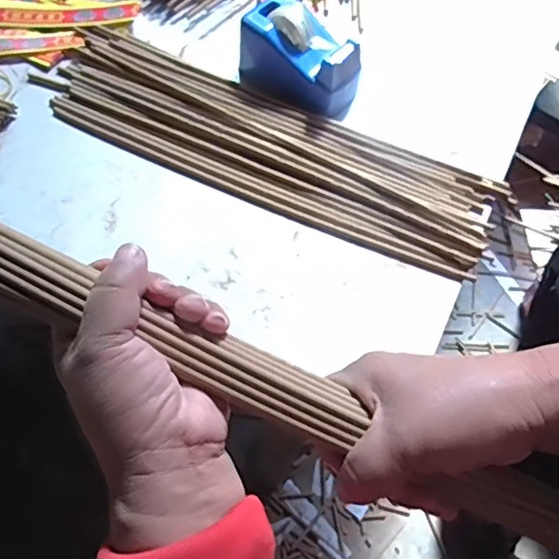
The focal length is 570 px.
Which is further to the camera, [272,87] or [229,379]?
[272,87]

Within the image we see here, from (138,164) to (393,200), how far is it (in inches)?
7.81

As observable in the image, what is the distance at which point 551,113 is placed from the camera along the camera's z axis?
3.088 feet

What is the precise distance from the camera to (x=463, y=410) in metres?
0.25

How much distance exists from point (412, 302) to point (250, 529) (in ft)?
0.68

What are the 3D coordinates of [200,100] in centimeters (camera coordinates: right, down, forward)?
(-6.5, -14.8, 47.0)

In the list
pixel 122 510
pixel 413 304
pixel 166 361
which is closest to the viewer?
pixel 122 510

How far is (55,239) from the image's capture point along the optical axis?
406 mm

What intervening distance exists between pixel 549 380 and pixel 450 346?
62.7 centimetres

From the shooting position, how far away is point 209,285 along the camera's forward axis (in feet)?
1.30

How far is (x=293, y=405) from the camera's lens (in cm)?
26.9

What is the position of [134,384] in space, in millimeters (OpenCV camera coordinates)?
(-61, 44, 238)

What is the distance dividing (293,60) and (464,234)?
0.629ft

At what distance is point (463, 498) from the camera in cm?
27.7

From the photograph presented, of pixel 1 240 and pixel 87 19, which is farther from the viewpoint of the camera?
pixel 87 19

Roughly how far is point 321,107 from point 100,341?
0.989 ft

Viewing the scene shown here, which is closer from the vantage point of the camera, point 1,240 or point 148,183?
point 1,240

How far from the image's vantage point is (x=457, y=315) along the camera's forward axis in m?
0.89

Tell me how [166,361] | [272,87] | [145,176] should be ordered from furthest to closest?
1. [272,87]
2. [145,176]
3. [166,361]

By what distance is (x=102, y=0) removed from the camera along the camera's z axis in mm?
543

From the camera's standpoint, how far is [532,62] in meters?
0.53

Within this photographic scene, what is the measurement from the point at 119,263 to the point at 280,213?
19.5 centimetres

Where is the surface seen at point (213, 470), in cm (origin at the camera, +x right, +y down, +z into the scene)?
(-3.0, 8.6, 25.6)
